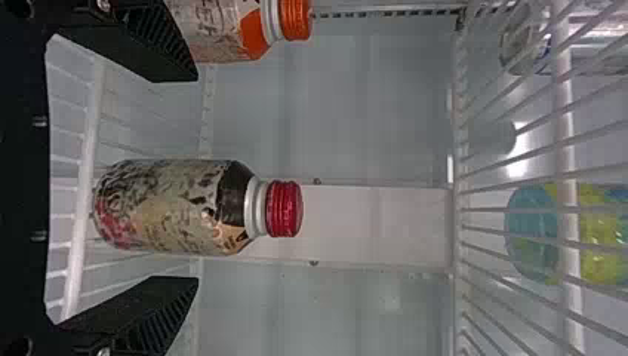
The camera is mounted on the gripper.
distant one of the surface at (x=17, y=116), the surface at (x=473, y=315) - the surface at (x=473, y=315)
distant one of the surface at (x=255, y=125), the surface at (x=116, y=214) - the surface at (x=255, y=125)
distant one of the surface at (x=196, y=319), the surface at (x=5, y=141) - the surface at (x=196, y=319)
sensor-to-surface at (x=316, y=214) distance - 14.2 inches
straight-line distance the surface at (x=116, y=214) to the surface at (x=17, y=116) - 5.5 inches
the surface at (x=316, y=214) ↔ the surface at (x=5, y=141) distance - 11.8 inches
